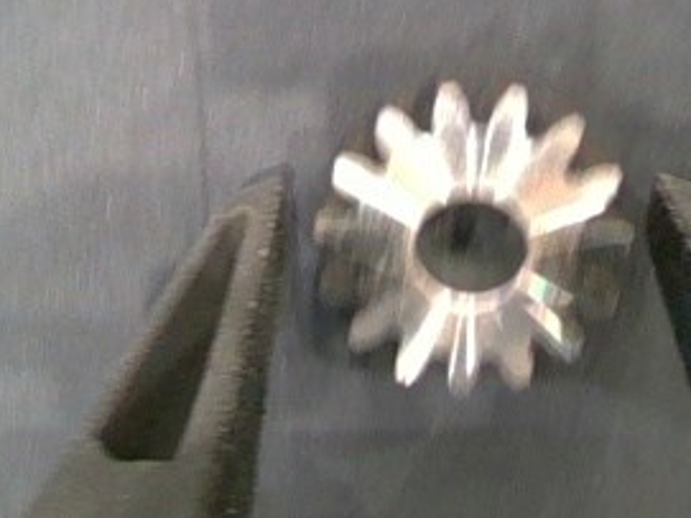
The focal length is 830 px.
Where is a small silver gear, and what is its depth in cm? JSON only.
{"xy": [439, 264], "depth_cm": 11.8}
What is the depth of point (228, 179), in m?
0.135
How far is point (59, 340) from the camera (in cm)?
14.6
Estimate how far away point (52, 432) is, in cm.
15.1
